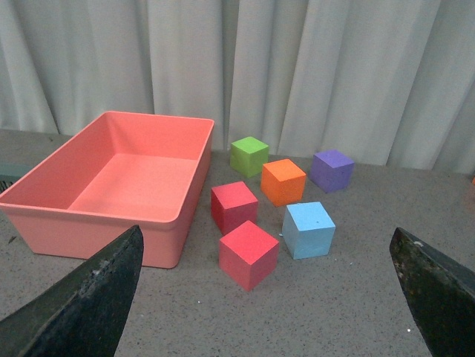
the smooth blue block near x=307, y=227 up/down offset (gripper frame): 20.4 cm down
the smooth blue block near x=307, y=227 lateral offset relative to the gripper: 9.3 cm right
